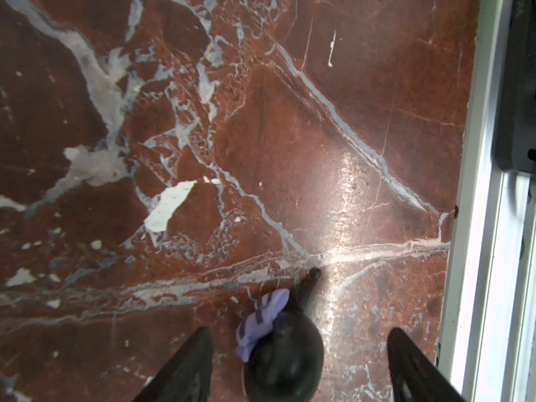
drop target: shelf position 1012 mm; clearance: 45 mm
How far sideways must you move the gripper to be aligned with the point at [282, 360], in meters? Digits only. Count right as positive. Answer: -0.007
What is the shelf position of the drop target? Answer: 1012 mm
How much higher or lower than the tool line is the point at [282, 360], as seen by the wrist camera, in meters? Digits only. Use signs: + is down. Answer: 0.011
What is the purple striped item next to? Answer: A rounded black object
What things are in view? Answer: Black rounded object, purple striped object, gripper fingers, metal rail, marbled surface
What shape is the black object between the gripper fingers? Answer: It is rounded, with a thin stem-like part sticking out.
